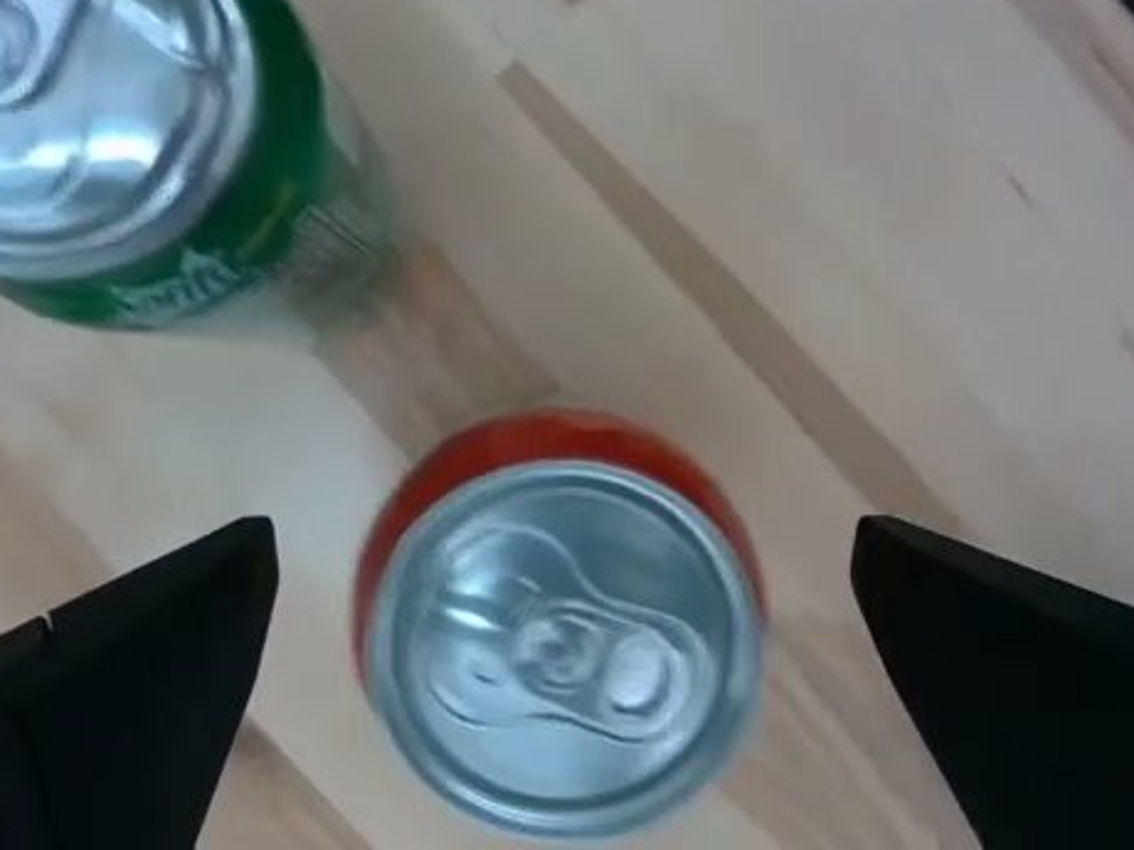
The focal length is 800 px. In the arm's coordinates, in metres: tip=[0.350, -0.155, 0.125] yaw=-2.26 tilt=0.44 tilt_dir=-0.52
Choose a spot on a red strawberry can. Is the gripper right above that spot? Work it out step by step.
Red strawberry can: pixel (560, 614)
Spot straight below the gripper: (567, 554)
Error right in the picture: about -0.001 m
Error up in the picture: about -0.007 m
Picture right, in the arm's axes = (cos(yaw), sin(yaw)) = (cos(-2.26), sin(-2.26)) = (-0.636, -0.772)
Picture up, in the arm's axes = (-sin(yaw), cos(yaw)) = (0.772, -0.636)
Move = error right * picture right + error up * picture up = -0.001 * (-0.636, -0.772) + (-0.007) * (0.772, -0.636) = (-0.005, 0.005) m
New position = tip + move = (0.350, -0.155) + (-0.005, 0.005) = (0.345, -0.150) m
Length of the move = sqrt((-0.005)^2 + 0.005^2) = 0.007 m
Lined up (within 0.02 m)? 0.007 < 0.02, so yes
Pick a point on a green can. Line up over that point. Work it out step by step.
Green can: pixel (94, 146)
Spot straight below the gripper: (567, 554)
Error right in the picture: about -0.058 m
Error up in the picture: about 0.051 m
Picture right, in the arm's axes = (cos(yaw), sin(yaw)) = (cos(-2.26), sin(-2.26)) = (-0.636, -0.772)
Picture up, in the arm's axes = (-sin(yaw), cos(yaw)) = (0.772, -0.636)
Move = error right * picture right + error up * picture up = -0.058 * (-0.636, -0.772) + 0.051 * (0.772, -0.636) = (0.076, 0.012) m
New position = tip + move = (0.350, -0.155) + (0.076, 0.012) = (0.426, -0.143) m
Length of the move = sqrt(0.076^2 + 0.012^2) = 0.077 m
Lined up already (within 0.02 m)? 0.077 >= 0.02, so no
